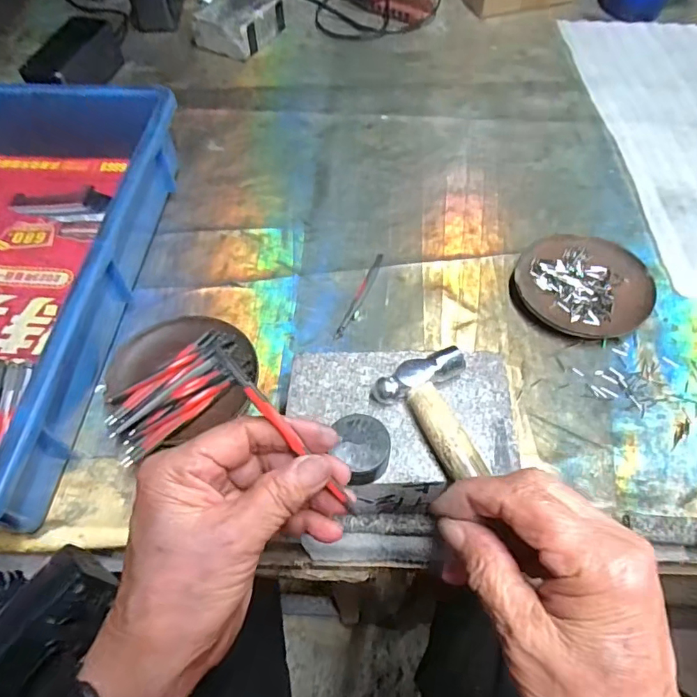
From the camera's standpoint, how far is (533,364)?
412mm

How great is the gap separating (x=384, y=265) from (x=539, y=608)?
34.6cm

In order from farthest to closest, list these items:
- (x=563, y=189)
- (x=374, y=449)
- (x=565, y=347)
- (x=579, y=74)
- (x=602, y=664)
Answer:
(x=579, y=74) > (x=563, y=189) > (x=565, y=347) > (x=374, y=449) > (x=602, y=664)

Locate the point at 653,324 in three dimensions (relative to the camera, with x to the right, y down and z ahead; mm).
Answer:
(263, -19, 431)

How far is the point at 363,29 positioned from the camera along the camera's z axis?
72.3 cm

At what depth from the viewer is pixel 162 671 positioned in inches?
7.02

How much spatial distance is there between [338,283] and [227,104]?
310mm

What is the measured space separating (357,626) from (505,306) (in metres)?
0.598

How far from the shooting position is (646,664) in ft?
0.512

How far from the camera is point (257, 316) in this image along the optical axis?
443mm

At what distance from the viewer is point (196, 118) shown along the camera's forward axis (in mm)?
606

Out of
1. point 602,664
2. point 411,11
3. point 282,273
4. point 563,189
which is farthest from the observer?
point 411,11

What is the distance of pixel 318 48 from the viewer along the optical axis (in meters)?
0.697

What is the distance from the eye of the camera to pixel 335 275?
473 mm

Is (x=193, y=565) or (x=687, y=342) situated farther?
(x=687, y=342)

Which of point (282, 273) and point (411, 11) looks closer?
point (282, 273)

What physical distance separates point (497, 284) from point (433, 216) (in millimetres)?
107

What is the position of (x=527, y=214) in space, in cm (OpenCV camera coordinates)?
(18.0, -13.3, 51.4)

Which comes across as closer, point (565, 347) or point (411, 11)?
point (565, 347)

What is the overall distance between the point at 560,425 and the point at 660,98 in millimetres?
476

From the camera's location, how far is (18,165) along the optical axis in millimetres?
556

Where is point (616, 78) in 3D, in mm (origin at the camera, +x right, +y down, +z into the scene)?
(330, -329, 638)

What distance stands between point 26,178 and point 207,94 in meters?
0.228
